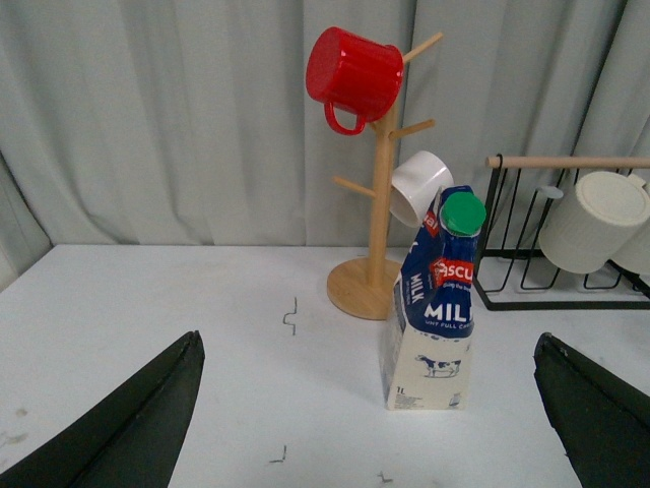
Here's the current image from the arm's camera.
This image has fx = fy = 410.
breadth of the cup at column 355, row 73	87 mm
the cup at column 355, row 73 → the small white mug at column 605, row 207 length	291 mm
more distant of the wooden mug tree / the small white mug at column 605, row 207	the wooden mug tree
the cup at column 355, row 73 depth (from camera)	352 mm
